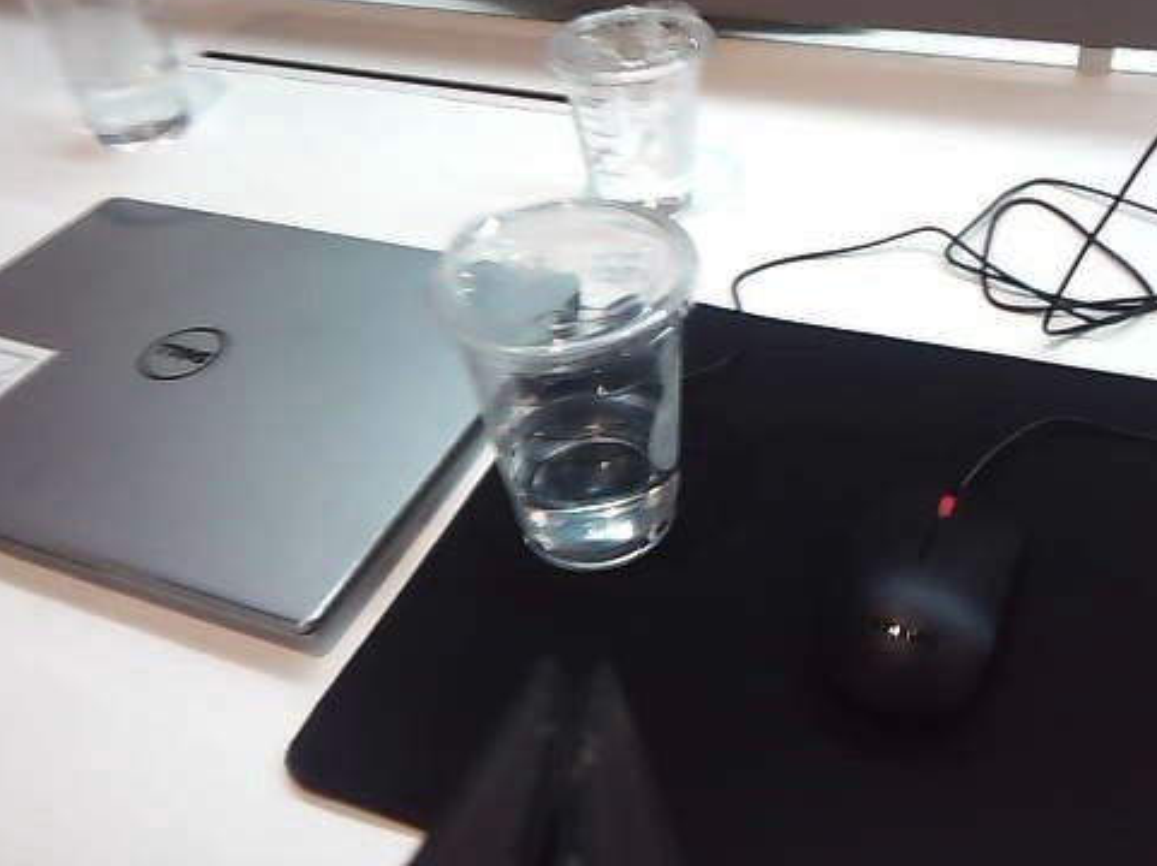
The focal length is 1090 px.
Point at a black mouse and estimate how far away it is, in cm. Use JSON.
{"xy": [912, 619], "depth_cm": 36.4}
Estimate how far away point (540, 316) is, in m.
0.36
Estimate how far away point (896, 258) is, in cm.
59.6
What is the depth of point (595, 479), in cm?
40.1
